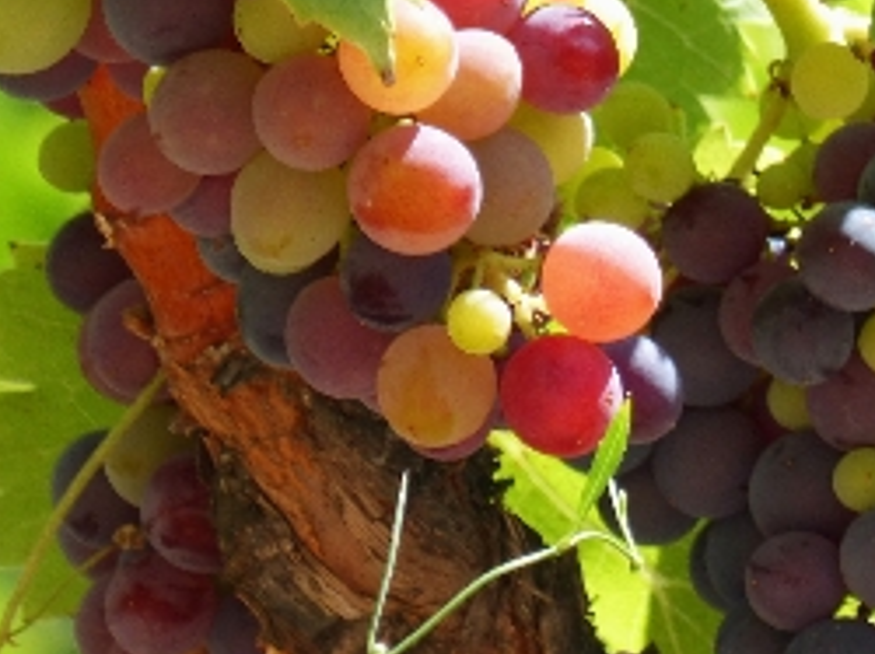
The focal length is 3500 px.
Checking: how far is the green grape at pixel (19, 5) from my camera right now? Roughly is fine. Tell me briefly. Around 16 inches.
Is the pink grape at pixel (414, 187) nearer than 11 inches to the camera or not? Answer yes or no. no
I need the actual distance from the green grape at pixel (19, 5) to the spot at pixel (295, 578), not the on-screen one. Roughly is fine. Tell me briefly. Best guess: 3 inches.
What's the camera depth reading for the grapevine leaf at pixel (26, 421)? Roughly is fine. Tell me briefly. Around 19 inches.
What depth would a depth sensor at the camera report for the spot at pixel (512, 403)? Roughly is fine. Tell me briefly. It's roughly 16 inches from the lens.
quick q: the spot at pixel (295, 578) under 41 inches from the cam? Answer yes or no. yes
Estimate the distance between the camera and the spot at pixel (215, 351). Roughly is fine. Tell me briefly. I'd estimate 17 inches.
